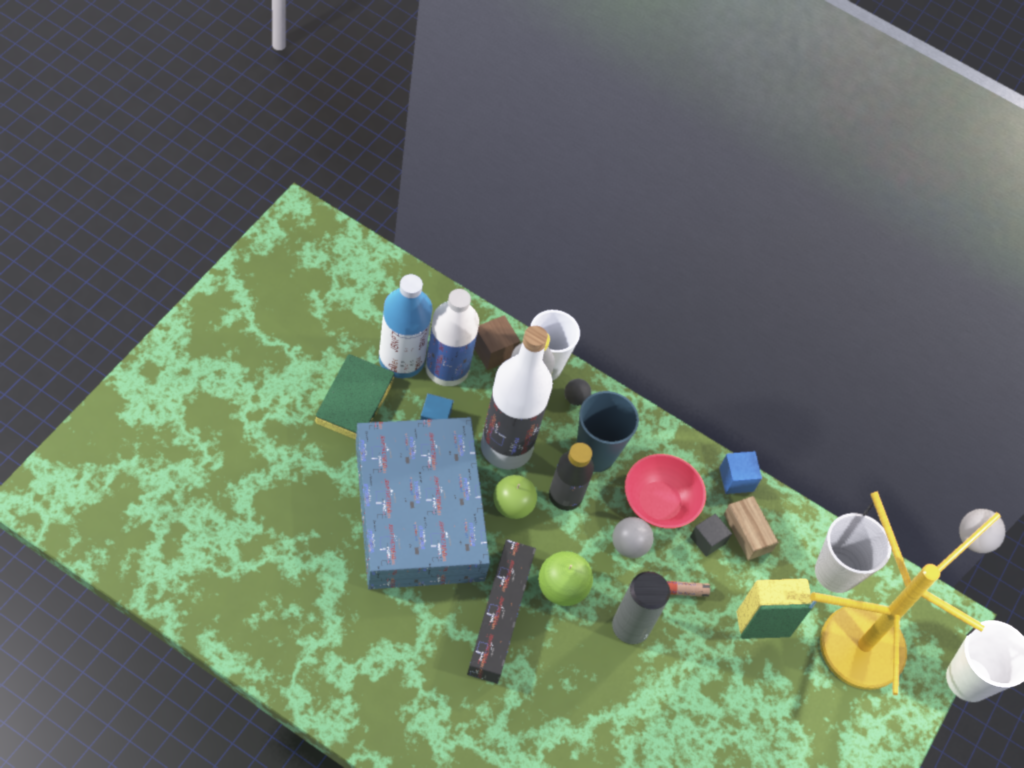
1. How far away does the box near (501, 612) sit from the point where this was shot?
I'd estimate 2.03 metres.
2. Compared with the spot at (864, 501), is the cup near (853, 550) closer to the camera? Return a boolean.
true
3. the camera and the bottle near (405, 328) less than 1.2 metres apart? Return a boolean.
false
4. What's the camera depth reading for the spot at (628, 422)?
Maybe 2.15 metres.
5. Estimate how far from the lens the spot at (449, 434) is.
It's 2.13 metres away.
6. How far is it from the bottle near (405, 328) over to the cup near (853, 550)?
About 0.68 metres apart.
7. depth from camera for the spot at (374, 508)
Looks like 2.06 metres.
